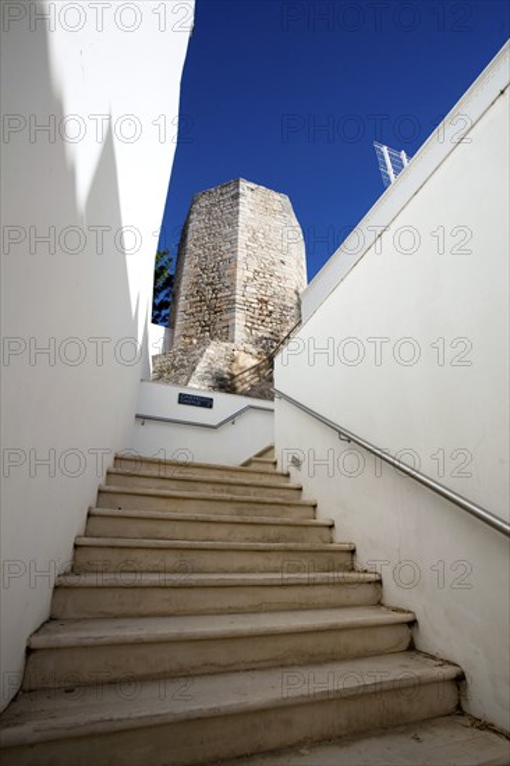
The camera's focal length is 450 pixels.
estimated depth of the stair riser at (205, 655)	1.9 m.
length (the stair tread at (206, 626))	1.6 m.
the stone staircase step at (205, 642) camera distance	1.9 m.
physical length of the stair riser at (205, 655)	1.6 m.
